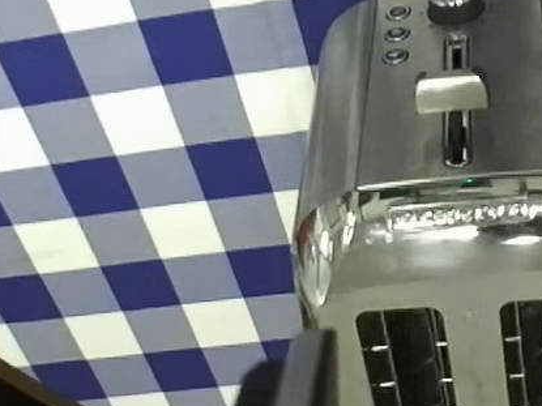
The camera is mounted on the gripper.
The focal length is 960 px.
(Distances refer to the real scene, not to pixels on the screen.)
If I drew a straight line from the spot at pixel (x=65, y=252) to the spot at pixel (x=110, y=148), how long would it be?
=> 94 millimeters
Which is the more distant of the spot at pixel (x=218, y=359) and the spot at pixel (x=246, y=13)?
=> the spot at pixel (x=218, y=359)
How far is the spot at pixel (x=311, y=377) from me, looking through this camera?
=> 138 millimeters
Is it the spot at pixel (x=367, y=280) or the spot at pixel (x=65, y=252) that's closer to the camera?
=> the spot at pixel (x=367, y=280)
